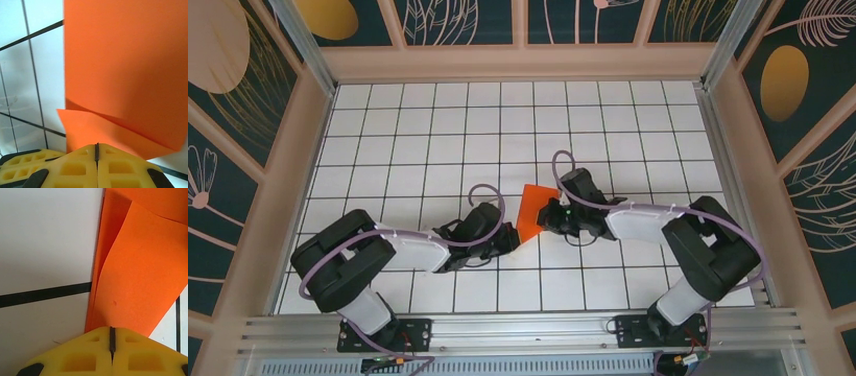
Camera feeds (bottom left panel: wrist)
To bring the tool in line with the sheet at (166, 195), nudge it right.
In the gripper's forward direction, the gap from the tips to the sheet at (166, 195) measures 52 millimetres.
